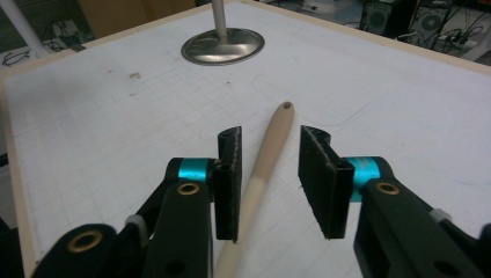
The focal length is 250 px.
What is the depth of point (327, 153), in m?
0.080
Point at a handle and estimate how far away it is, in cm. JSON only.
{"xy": [277, 132], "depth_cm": 25.3}
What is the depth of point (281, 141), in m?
0.250
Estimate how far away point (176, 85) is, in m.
0.363
